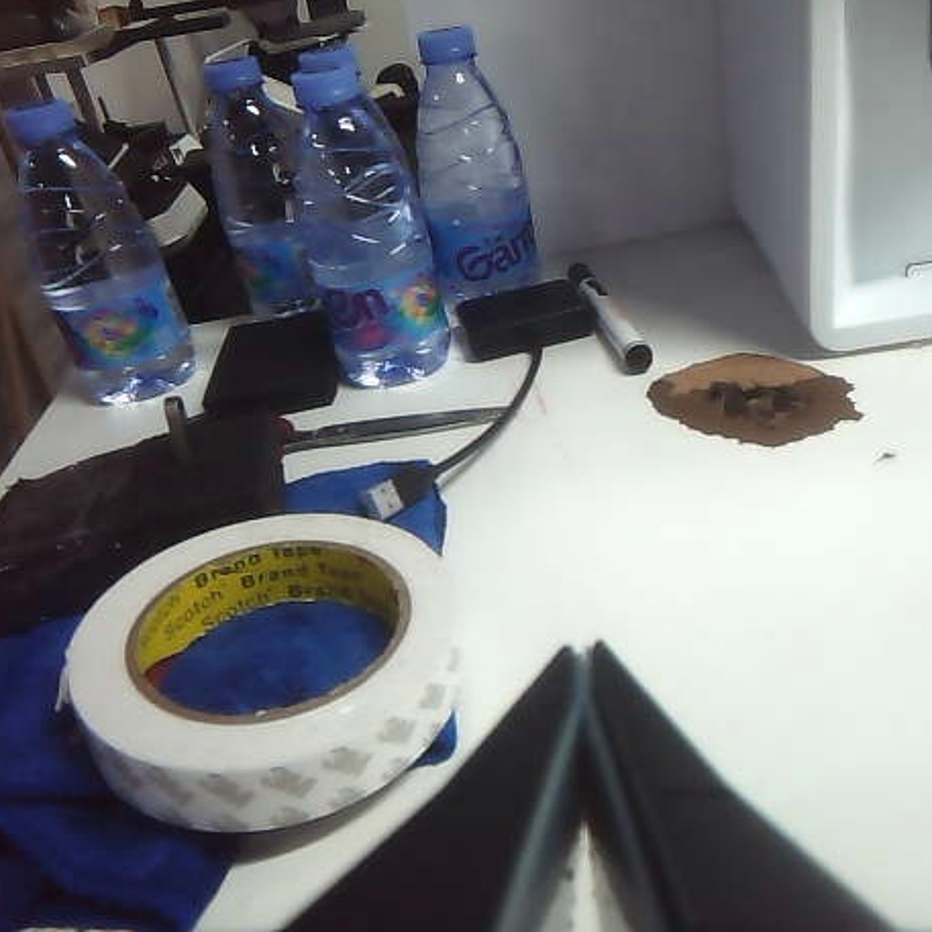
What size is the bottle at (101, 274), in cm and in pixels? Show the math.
Physical size ≈ 15.8 cm
Edges: (38, 105), (148, 397)
Size in the image = sqrt((148 - 38)^2 + (397 - 105)^2) = 312 px
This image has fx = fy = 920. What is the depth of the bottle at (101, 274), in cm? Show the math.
Depth = focal length * physical size / size in the image = 920 * 15.8 / 312 = 46.6 cm
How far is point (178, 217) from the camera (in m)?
2.812
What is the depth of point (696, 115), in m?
0.602
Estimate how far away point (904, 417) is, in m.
0.408
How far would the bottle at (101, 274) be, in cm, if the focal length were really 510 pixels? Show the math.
Depth = focal length * physical size / size in the image = 510 * 15.8 / 312 = 25.8 cm
